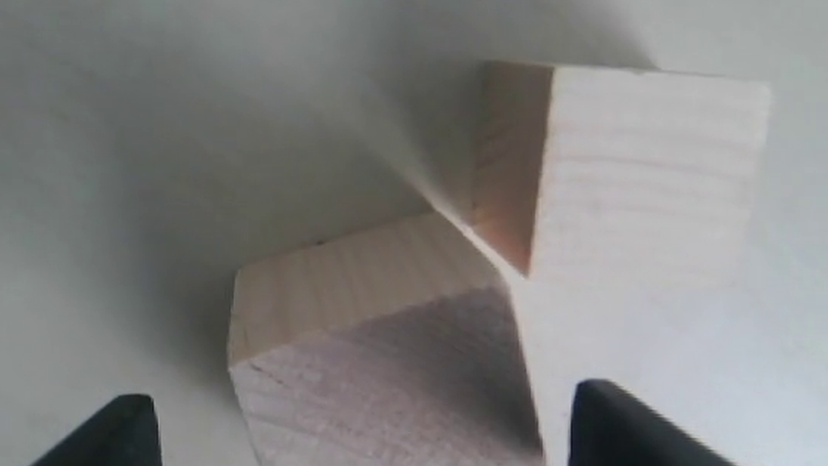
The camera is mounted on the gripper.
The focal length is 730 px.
the smallest cube lateral offset from the gripper axis (inches; count right as positive) = 1.7
Up/down (gripper camera) from the gripper axis to the smallest cube = up
fingertips to the smallest cube along approach axis (inches) = 0.8
